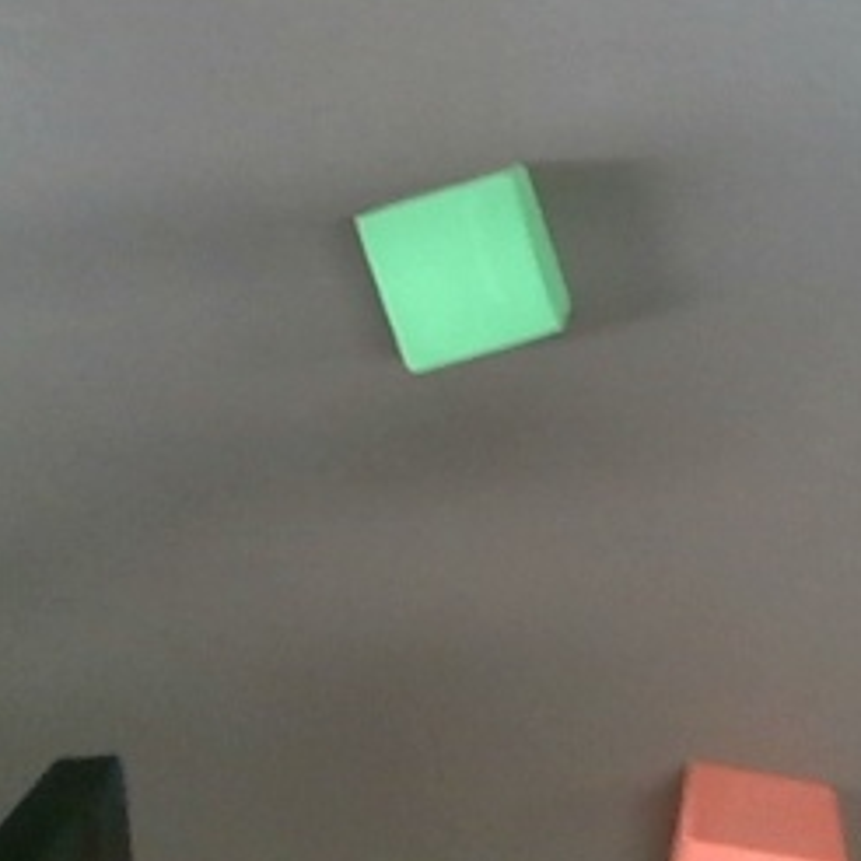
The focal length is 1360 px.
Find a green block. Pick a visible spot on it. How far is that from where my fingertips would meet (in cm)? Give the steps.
Where the fingertips would meet: pixel (532, 768), depth ≈ 16.4 cm
Green block: pixel (460, 253), depth ≈ 48.7 cm
Ahead = object depth - fingertip depth = 48.7 - 16.4 = 32.3 cm
Right of the fingertips ≈ -4.7 cm
Down from the fingertips ≈ -6.7 cm
Distance = sqrt(ahead^2 + right^2 + down^2) = sqrt(32.3^2 + (-4.7)^2 + (-6.7)^2) = 33.3 cm
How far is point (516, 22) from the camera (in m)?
0.525
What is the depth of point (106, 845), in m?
0.145
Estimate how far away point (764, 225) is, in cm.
53.4
